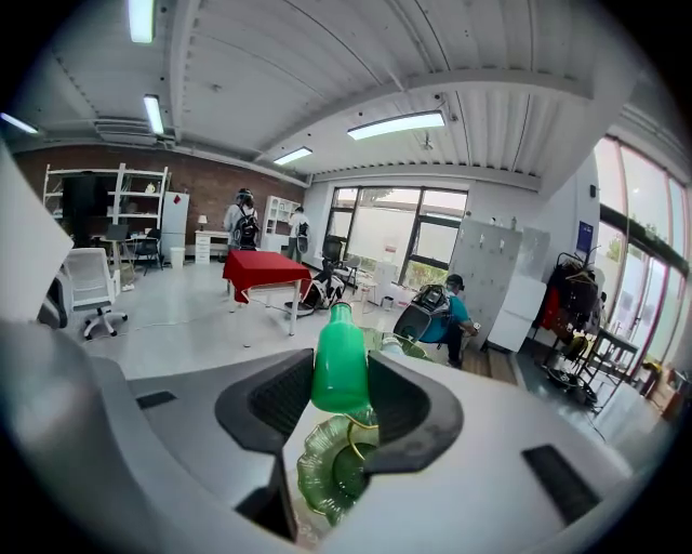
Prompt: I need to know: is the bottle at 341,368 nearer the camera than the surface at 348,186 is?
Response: yep

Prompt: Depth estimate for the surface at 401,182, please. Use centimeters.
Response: 315.6

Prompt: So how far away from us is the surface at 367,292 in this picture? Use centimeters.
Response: 319.9

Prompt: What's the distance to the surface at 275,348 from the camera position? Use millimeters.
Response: 1465

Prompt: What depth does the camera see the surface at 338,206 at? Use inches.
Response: 181.3

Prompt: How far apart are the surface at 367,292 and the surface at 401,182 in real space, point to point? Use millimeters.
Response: 2475

